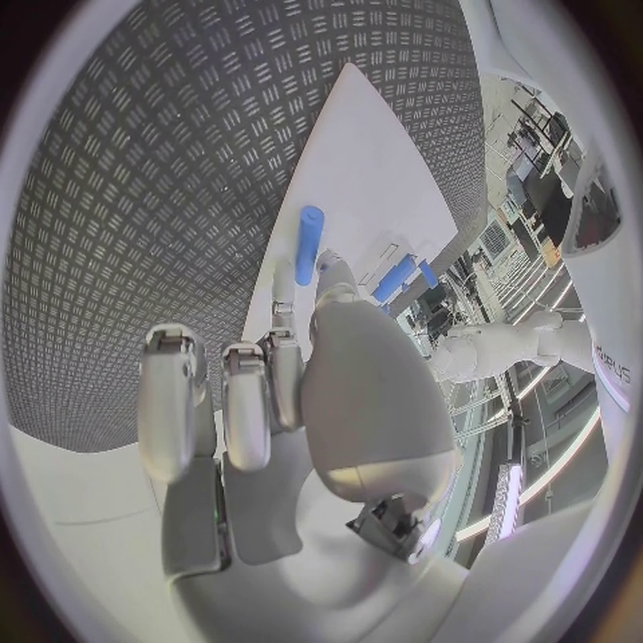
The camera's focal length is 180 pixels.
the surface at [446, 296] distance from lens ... 1400 millimeters
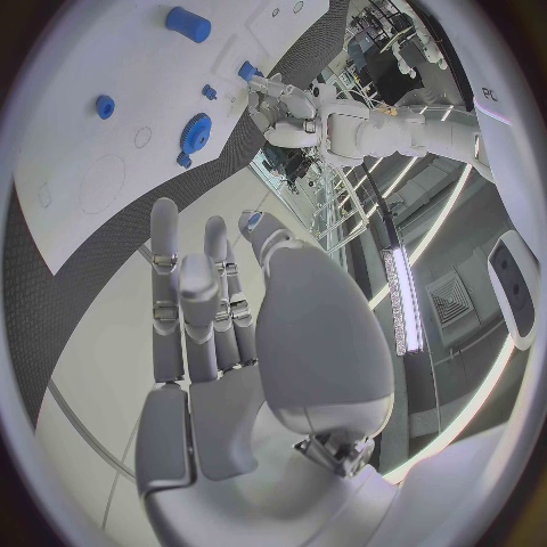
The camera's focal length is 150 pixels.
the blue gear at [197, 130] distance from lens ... 185 millimeters
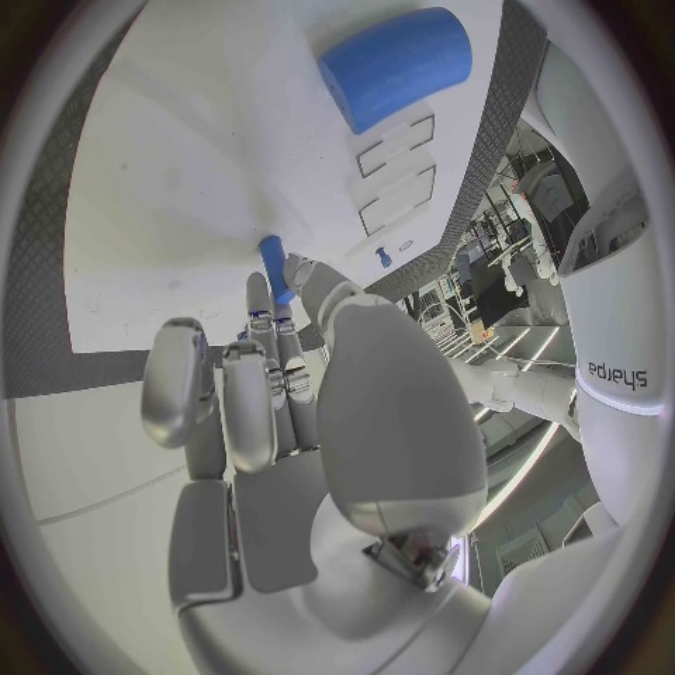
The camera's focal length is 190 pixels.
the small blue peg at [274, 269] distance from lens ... 122 millimeters
